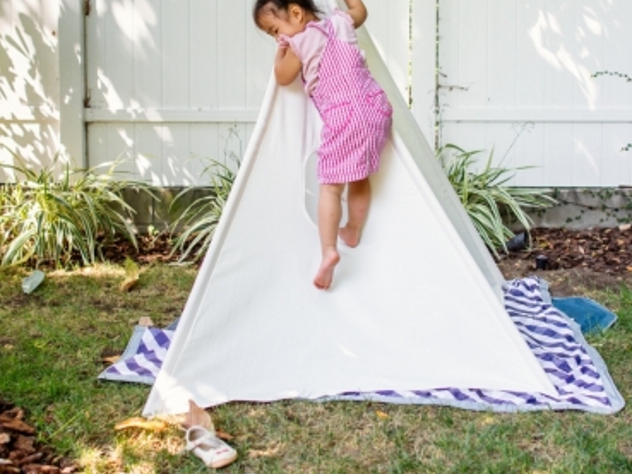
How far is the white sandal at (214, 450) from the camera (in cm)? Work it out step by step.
Opposite edges: (187, 429), (229, 465)
Actual span ≈ 13.9 cm
Span in the image = √((229 - 187)² + (465 - 429)²) = 55 px
Focal length ≈ 940 px
Distance from the camera = focal length × actual span / span in the image = 940 × 13.9 / 55 = 237.6 cm
